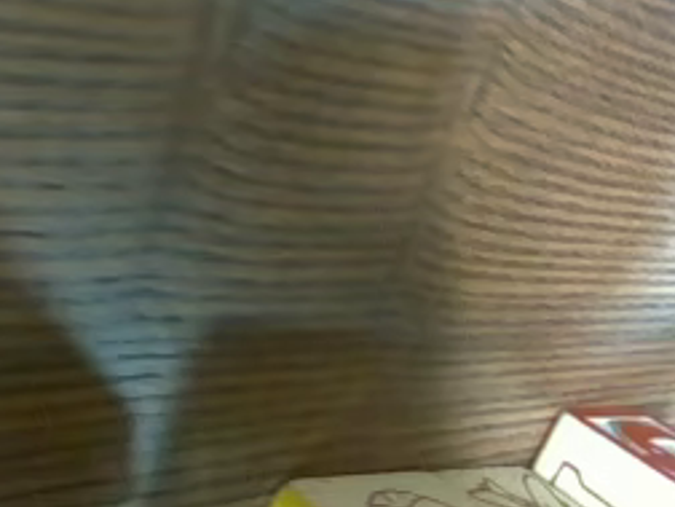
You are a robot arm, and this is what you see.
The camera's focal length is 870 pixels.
Find the distance between the surface at column 531, row 170 and the camera. [cm] Tell me briefly. -> Somewhere near 11.9 centimeters.
nearer the camera? the surface at column 60, row 250 or the surface at column 304, row 505
Tell me briefly. -> The surface at column 60, row 250, it seems.
depth of the surface at column 137, row 492
[cm] Tell me briefly. -> Approximately 9.7 centimeters.
what's the real distance the surface at column 60, row 250 to the surface at column 531, row 170
[cm] Tell me briefly. -> Close to 6.6 centimeters.
